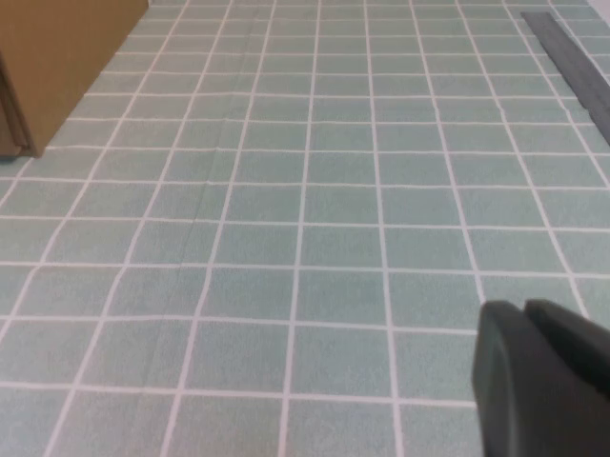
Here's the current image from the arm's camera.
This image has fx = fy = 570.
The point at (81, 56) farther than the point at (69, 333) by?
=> 17.3 centimetres
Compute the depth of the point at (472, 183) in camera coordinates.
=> 36.7 centimetres
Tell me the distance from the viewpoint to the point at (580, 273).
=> 30.5 centimetres
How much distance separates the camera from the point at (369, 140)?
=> 40.8 centimetres
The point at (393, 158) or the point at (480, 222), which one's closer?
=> The point at (480, 222)
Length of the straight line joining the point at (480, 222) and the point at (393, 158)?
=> 8.0 centimetres
